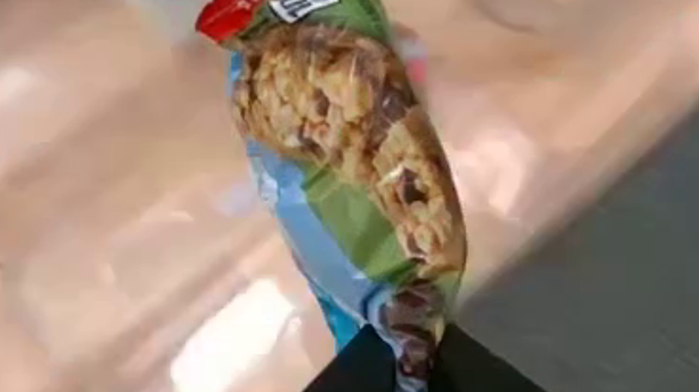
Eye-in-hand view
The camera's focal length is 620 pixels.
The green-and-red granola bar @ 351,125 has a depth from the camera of 9.4 centimetres.
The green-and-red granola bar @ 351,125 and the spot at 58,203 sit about 23.6 centimetres from each other.
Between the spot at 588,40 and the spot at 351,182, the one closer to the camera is the spot at 351,182.
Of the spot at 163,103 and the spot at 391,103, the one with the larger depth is the spot at 163,103.
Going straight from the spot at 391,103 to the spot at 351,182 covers 1.3 centimetres.
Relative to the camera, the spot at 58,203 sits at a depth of 28.6 centimetres.
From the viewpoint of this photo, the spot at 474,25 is 32.6 centimetres away.
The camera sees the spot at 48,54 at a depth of 31.4 centimetres.
